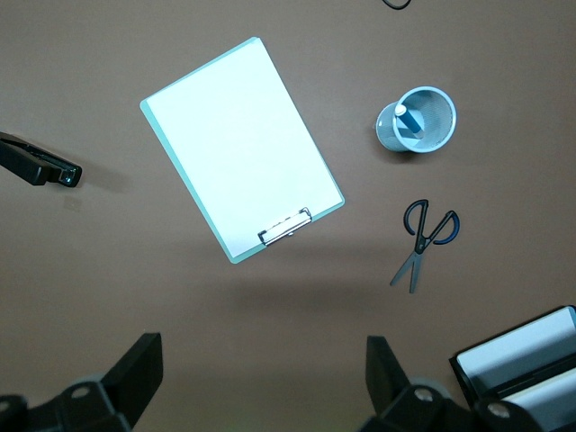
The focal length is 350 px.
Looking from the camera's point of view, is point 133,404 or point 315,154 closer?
point 133,404

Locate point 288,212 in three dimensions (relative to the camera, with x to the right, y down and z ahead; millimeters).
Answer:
(-3, -8, 588)

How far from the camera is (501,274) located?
1.988ft

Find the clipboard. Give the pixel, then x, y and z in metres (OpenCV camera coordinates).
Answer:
[240, 149], at (-0.082, -0.112, 0.575)

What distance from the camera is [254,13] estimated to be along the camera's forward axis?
21.72 inches

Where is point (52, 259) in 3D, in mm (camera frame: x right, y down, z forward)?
(-410, 73, 595)

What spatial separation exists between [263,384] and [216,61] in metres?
0.562

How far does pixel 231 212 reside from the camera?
23.13 inches

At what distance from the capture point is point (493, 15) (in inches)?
21.87

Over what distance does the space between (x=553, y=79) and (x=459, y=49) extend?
6.53 inches

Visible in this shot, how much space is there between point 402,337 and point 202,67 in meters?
0.572

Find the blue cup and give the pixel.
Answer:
(416, 118)

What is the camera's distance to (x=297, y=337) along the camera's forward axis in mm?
616

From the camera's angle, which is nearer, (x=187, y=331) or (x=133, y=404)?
(x=133, y=404)

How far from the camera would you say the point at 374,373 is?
13.2 centimetres

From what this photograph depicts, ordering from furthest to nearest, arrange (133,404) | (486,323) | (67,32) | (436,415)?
(486,323) > (67,32) > (133,404) > (436,415)

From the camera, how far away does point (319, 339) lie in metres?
0.617

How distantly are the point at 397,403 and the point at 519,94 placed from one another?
638 millimetres

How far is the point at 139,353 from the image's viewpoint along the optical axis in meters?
0.129
